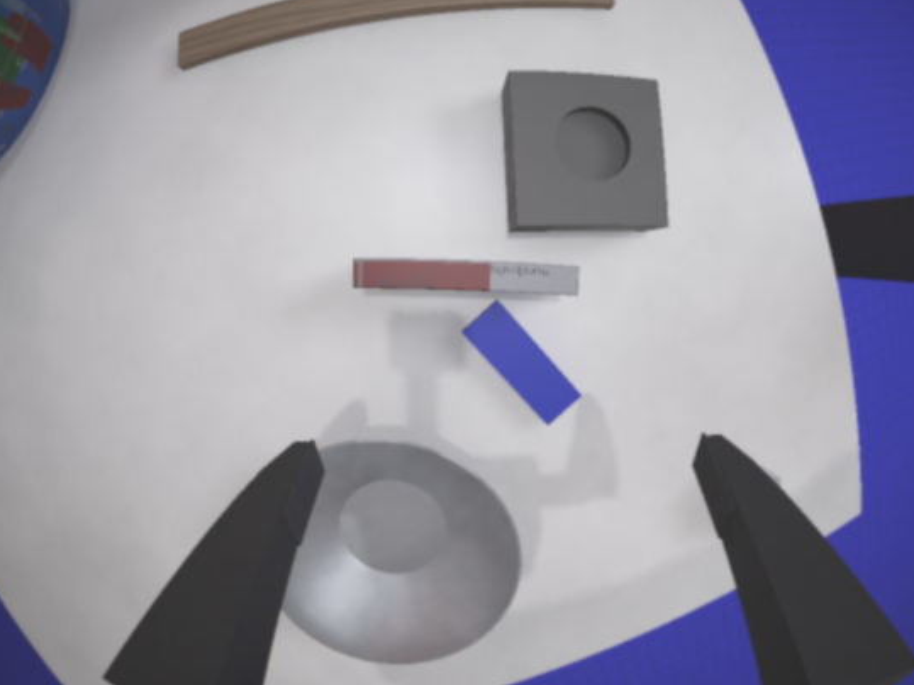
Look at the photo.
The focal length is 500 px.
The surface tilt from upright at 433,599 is 47°.
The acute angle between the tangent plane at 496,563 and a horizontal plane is 50°.
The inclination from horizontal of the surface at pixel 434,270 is 0°.
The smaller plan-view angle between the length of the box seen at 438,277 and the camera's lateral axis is 2°.
